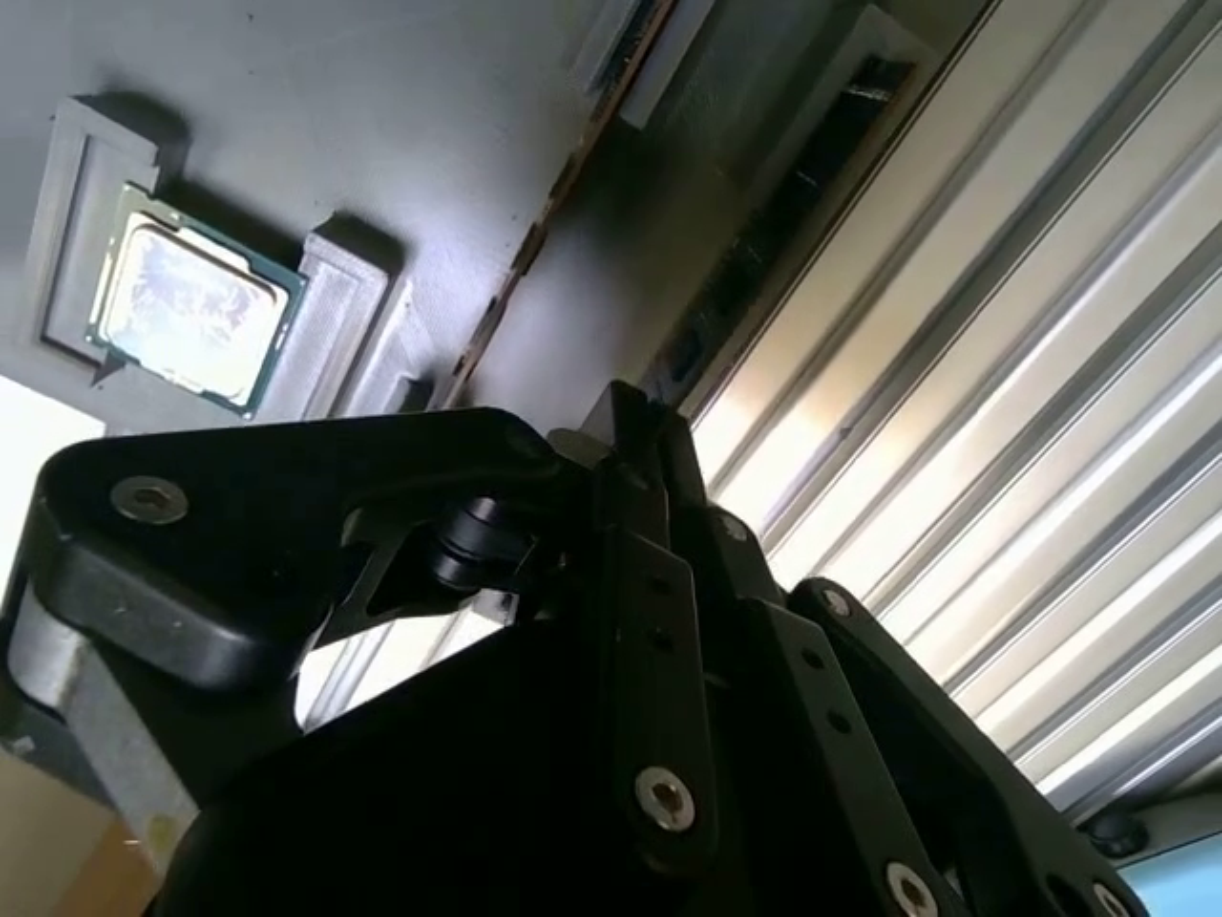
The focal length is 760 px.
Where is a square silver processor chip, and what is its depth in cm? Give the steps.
Pixel: (184, 310)
Opposite edges: (109, 277), (274, 343)
Size in pixels = √((274 - 109)² + (343 - 277)²) = 178 px
Physical size ≈ 3.4 cm
Depth = focal length × physical size / size in pixels = 760 × 3.4 / 178 = 14.5 cm
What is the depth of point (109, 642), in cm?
6.7
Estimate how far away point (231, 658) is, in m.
0.066
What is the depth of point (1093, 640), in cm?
21.9
